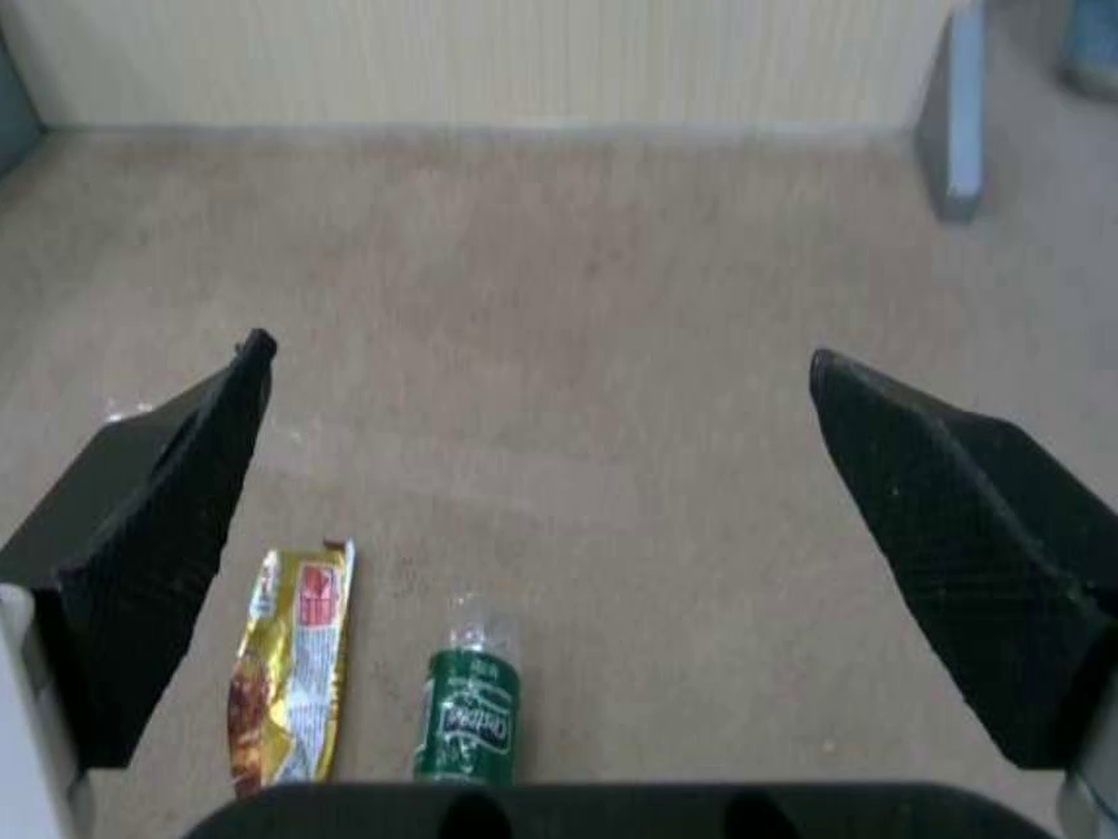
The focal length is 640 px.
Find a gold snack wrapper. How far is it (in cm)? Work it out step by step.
Location: (288, 668)
Edge pixels: (236, 663), (342, 673)
Apparent size = sqrt((342 - 236)^2 + (673 - 663)^2) = 106 px
Real size ≈ 7.0 cm
Depth = focal length * real size / apparent size = 640 * 7.0 / 106 = 42.3 cm
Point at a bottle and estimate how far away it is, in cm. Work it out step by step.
Location: (470, 696)
Edge pixels: (425, 685), (518, 691)
Apparent size = sqrt((518 - 425)^2 + (691 - 685)^2) = 93 px
Real size ≈ 5.5 cm
Depth = focal length * real size / apparent size = 640 * 5.5 / 93 = 37.8 cm
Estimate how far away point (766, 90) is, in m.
0.770
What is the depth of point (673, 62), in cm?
77.3
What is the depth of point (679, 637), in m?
0.439
